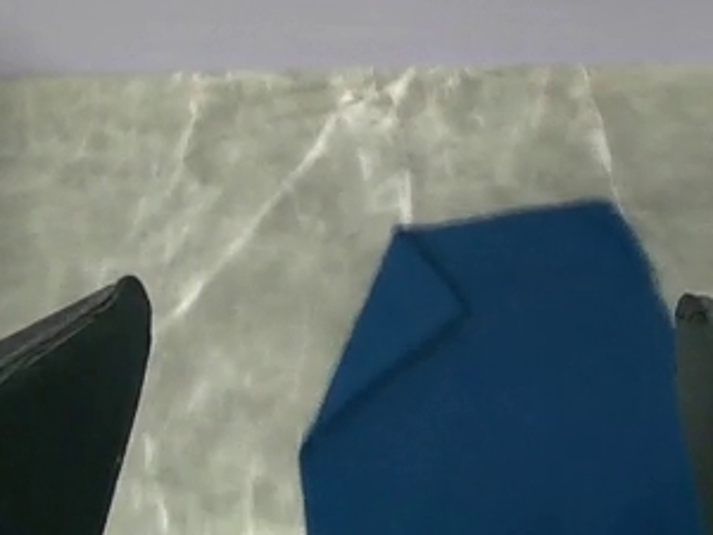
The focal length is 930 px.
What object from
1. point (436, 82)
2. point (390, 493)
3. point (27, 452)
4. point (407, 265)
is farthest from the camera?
point (436, 82)

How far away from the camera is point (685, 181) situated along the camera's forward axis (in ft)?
1.427

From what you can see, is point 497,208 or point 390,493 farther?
point 497,208

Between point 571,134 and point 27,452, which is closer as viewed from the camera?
point 27,452

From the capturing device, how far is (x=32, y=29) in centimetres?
44.2

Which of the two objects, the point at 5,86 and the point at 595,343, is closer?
the point at 595,343

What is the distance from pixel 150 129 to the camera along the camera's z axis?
46.1 centimetres

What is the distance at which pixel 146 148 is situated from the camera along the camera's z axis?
0.459 meters

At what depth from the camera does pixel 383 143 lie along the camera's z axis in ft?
1.482

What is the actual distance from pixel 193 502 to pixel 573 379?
170mm

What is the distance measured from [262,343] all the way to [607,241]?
0.540 feet

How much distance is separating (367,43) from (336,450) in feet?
0.631

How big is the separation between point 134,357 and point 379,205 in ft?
0.984

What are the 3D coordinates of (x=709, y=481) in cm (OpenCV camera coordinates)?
(5.0, 3.0, 12.8)

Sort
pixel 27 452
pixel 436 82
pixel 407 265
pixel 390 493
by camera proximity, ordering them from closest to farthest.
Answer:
pixel 27 452
pixel 390 493
pixel 407 265
pixel 436 82

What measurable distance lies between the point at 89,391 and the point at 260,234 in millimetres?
311

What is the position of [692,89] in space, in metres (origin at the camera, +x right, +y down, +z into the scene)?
(0.170, -0.090, 0.452)

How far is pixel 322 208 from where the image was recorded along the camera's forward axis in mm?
442

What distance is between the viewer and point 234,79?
0.469m

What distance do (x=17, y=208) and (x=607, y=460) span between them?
0.961 ft

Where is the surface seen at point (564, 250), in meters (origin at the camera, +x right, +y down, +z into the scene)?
(0.097, -0.008, 0.426)

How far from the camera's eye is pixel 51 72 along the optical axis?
1.561 feet

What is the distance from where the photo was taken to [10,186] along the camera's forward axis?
1.496 ft
